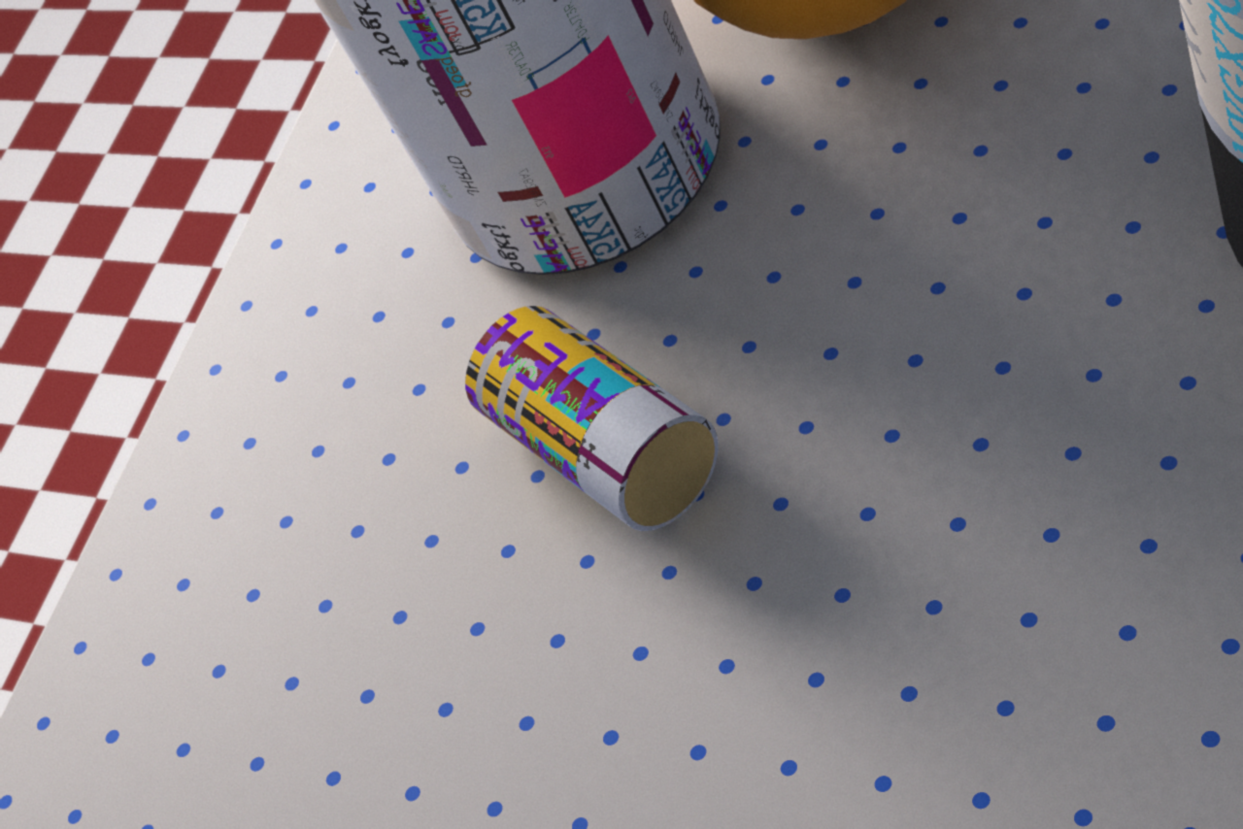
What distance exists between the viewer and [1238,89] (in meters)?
0.39

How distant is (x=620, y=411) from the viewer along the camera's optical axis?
445 millimetres

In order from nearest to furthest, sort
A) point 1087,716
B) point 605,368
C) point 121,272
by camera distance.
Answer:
point 1087,716 < point 605,368 < point 121,272

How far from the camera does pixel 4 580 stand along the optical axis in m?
1.45

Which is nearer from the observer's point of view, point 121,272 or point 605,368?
point 605,368

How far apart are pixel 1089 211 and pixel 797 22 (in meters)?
0.08

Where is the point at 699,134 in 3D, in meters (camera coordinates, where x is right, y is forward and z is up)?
(0.017, 0.496, 0.061)

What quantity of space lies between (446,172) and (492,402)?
2.06 inches

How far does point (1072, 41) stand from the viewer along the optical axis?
49.5cm

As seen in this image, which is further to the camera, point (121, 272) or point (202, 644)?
point (121, 272)

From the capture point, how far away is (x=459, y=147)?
0.47m

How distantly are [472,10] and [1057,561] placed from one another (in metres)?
0.15

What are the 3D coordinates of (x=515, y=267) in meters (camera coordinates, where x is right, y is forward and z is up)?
(-0.023, 0.504, 0.032)

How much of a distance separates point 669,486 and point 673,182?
0.08m

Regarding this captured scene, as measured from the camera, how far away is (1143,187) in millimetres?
467

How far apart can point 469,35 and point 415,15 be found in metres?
0.01

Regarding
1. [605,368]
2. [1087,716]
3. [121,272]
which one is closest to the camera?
[1087,716]

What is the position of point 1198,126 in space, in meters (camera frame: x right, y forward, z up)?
(0.119, 0.471, 0.059)

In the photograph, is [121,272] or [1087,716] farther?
[121,272]

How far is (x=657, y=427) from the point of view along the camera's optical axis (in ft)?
1.44

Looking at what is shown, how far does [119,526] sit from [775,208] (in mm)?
161

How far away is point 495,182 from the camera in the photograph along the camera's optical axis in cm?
47.7

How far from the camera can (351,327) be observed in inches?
20.41
